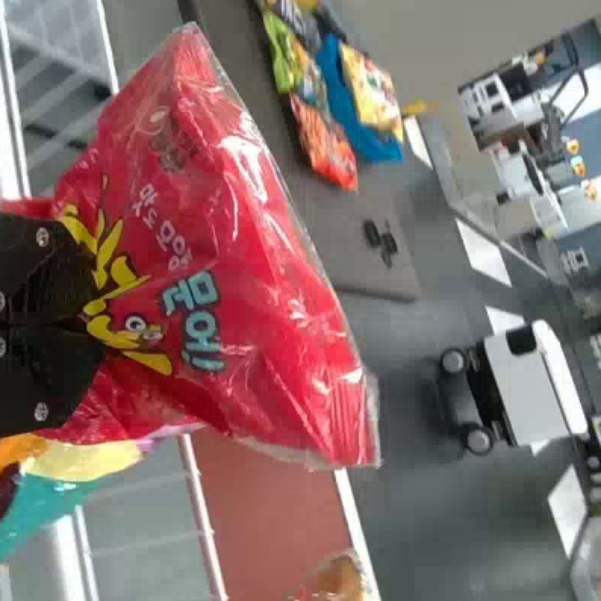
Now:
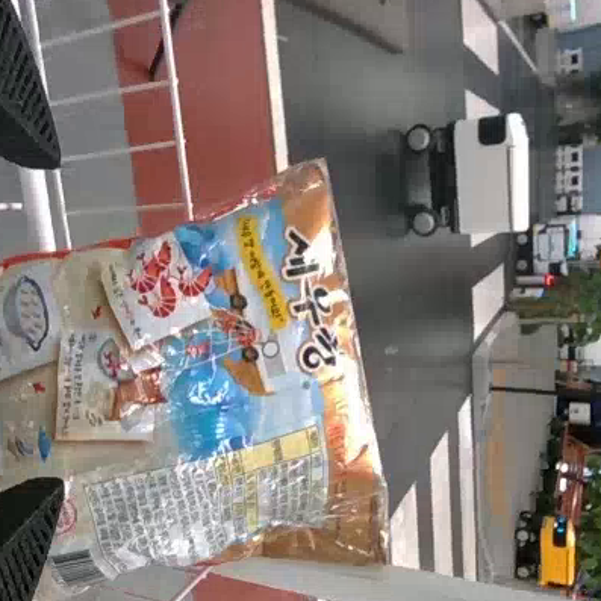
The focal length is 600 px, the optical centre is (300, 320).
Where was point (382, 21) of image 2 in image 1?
[392, 280]
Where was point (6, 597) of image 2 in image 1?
on the gripper
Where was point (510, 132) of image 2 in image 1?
[540, 339]
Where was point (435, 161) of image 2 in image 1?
[474, 379]
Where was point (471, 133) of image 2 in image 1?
[502, 347]
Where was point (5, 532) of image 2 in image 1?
on the gripper
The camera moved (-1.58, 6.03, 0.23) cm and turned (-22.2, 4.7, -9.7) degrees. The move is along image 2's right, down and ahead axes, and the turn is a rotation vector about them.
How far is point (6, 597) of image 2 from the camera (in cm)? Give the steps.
Match in image 1: it moves with the camera, so can't triangulate
Estimated depth: about 11.4 cm
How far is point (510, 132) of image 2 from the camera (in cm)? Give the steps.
Match in image 1: (540, 339)
Lens distortion: small
Without the rotation = (540, 339) rotated by (22.2, -4.7, 9.7) degrees = (508, 140)
Shift in y = 140 - 132 = 8 px, too small to triangulate
Estimated depth: about 350.1 cm
